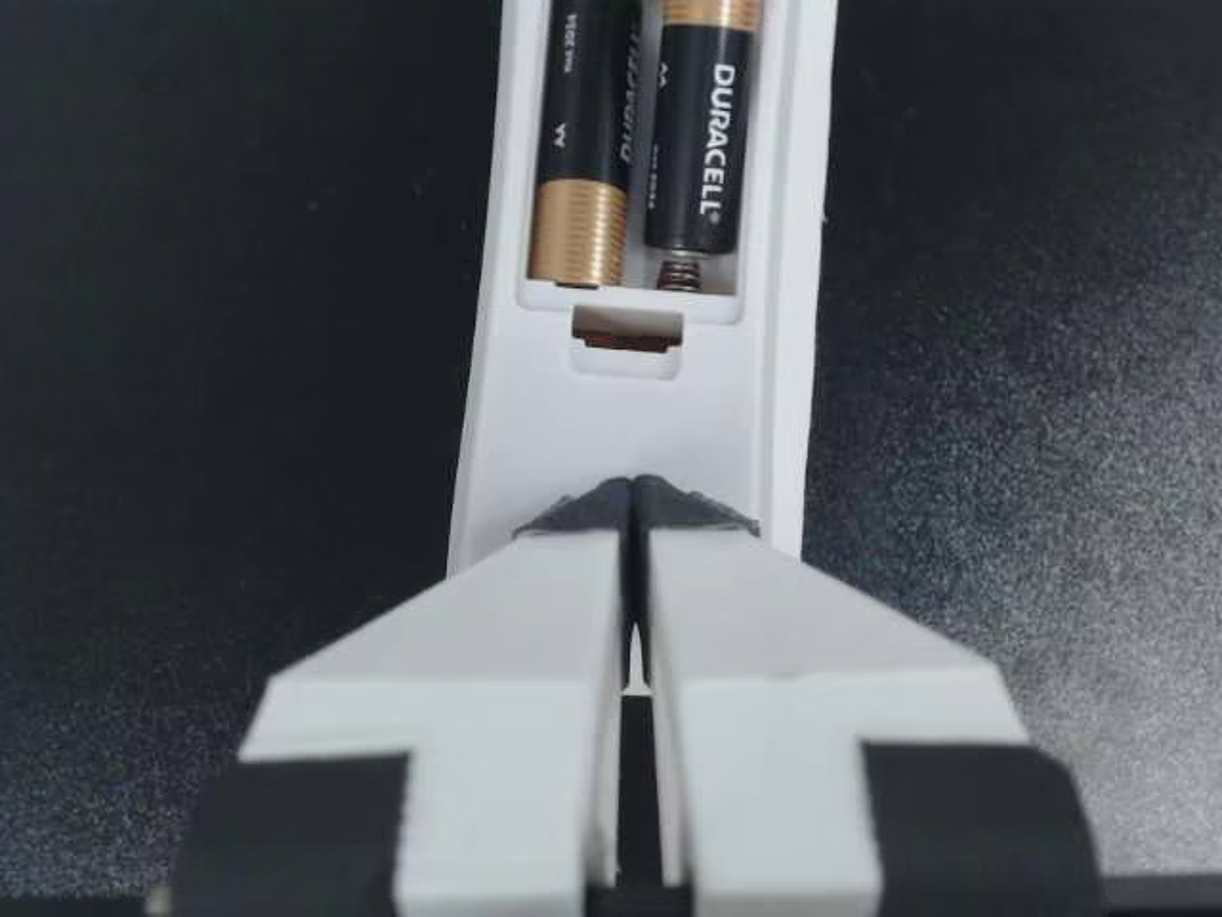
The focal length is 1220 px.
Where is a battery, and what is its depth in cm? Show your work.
Position in the image: (587, 125)
Edges: (541, 137), (632, 145)
Size in pixels = √((632 - 541)² + (145 - 137)²) = 91 px
True size ≈ 1.4 cm
Distance = focal length · true size / size in pixels = 1220 · 1.4 / 91 = 18.8 cm
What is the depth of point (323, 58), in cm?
20.4
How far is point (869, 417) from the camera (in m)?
0.202
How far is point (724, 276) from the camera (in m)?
0.189
